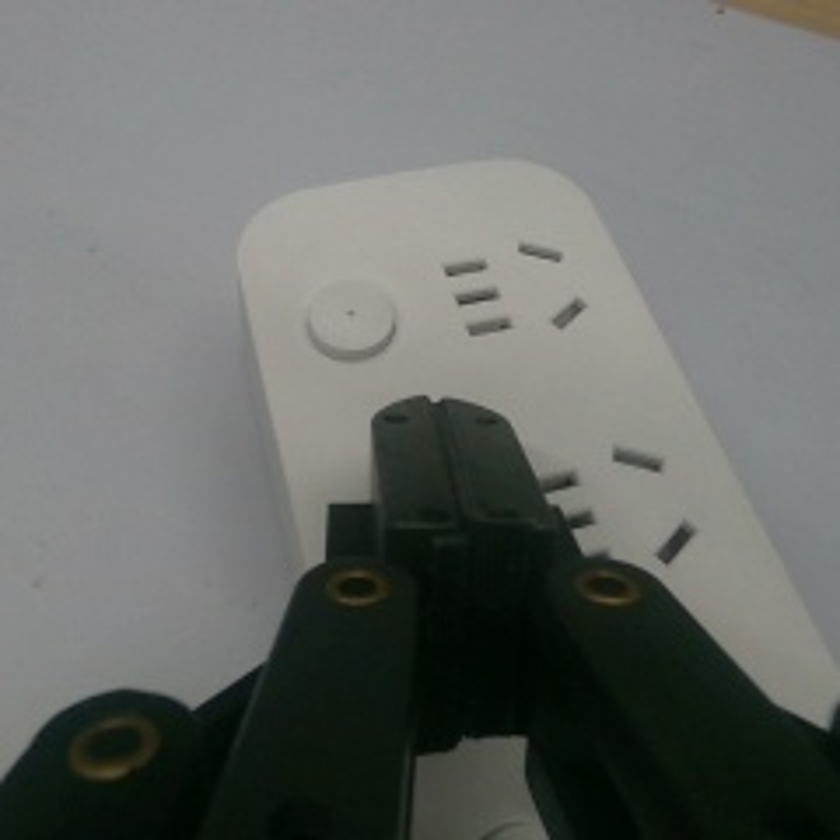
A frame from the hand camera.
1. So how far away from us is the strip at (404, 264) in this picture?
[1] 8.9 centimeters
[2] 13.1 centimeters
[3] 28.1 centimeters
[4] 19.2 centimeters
2
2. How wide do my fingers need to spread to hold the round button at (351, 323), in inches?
0.6 inches.
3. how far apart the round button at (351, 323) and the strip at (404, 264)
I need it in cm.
1.7 centimeters.
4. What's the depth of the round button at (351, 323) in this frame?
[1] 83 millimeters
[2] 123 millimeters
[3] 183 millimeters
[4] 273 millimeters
2
